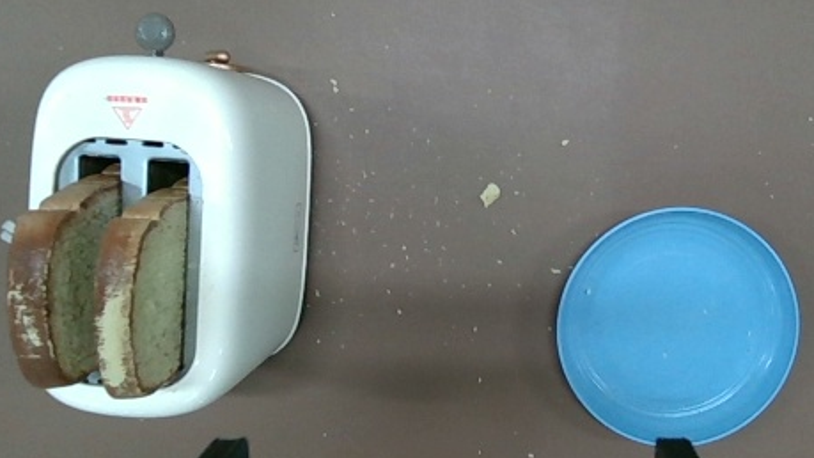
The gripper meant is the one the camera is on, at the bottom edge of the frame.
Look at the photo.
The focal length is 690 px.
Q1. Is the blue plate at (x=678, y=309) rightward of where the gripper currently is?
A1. Yes.

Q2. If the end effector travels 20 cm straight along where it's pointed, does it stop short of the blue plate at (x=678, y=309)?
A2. Yes.

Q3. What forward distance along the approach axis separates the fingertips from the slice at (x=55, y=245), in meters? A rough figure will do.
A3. 0.18 m.

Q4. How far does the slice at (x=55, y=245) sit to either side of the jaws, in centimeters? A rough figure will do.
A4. 21 cm left.

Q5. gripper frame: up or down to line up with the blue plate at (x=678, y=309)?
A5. Down.

